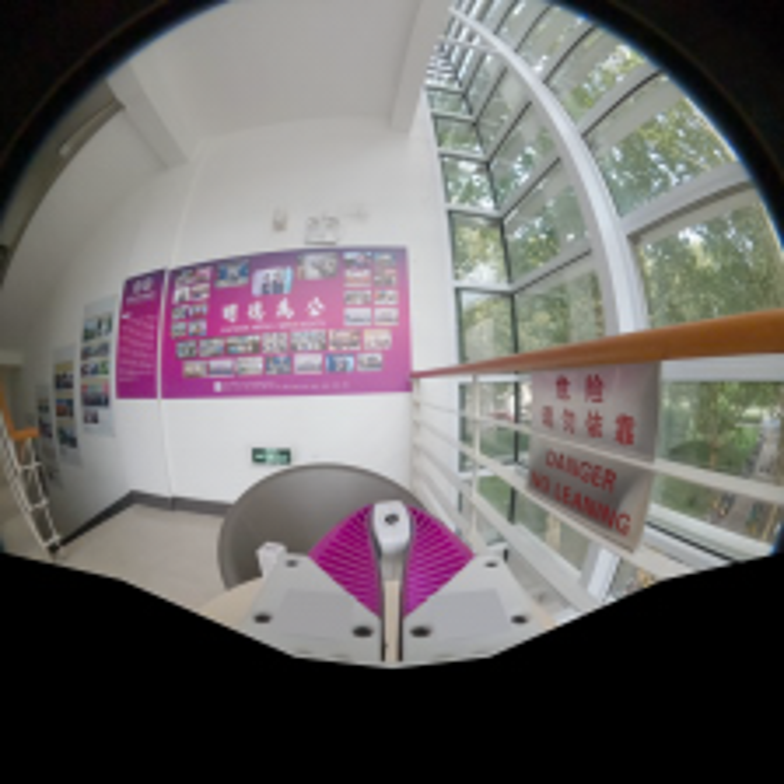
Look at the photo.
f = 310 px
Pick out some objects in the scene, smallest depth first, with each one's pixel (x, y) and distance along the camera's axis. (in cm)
- gray round chair: [292, 509]; 108.4 cm
- purple display board: [264, 323]; 224.1 cm
- green exit sign: [264, 456]; 229.9 cm

